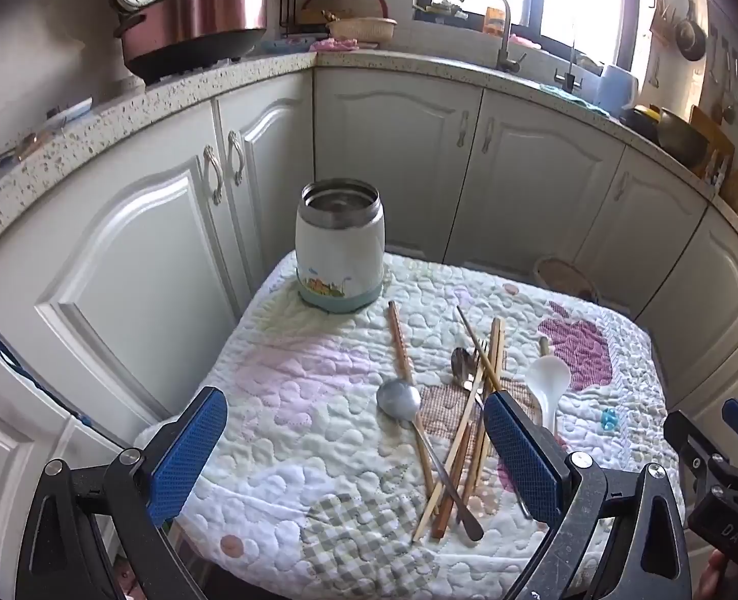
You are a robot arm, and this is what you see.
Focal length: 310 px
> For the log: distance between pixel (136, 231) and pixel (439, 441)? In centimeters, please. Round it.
43
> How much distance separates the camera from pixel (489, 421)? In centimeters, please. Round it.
11
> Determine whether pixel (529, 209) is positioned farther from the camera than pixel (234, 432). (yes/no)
yes
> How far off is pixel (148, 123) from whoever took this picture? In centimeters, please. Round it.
26
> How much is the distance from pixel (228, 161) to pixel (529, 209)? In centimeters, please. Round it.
83
